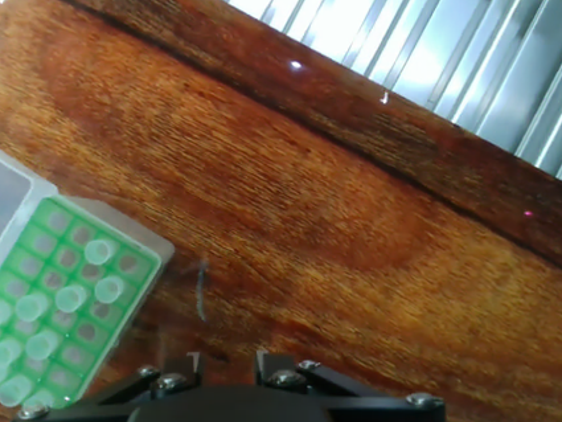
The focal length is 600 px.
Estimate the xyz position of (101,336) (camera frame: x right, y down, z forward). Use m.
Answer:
(-0.115, 0.080, 0.377)

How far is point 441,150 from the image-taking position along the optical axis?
0.522 meters

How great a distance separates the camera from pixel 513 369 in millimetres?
527

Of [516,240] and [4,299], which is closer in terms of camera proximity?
[4,299]

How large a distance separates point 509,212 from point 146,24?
351 mm

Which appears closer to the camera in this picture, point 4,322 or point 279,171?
point 4,322

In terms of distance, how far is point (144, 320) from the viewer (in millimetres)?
511

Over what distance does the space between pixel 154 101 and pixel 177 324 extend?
0.194 m

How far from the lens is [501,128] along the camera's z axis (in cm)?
52.6

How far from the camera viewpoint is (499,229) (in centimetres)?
52.5

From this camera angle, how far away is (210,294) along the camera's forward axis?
1.684ft

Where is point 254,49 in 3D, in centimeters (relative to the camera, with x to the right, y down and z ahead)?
(-2.3, -13.9, 51.3)

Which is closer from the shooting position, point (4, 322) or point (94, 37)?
point (4, 322)

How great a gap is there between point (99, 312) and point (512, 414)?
36.2cm

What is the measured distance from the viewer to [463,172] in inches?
20.59

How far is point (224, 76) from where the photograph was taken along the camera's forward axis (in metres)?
0.512

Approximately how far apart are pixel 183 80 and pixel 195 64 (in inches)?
0.67

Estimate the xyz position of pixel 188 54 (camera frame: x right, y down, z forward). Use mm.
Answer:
(-80, -135, 510)

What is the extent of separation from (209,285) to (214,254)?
2.7cm

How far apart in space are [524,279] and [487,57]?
0.630ft

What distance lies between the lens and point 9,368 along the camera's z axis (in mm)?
367
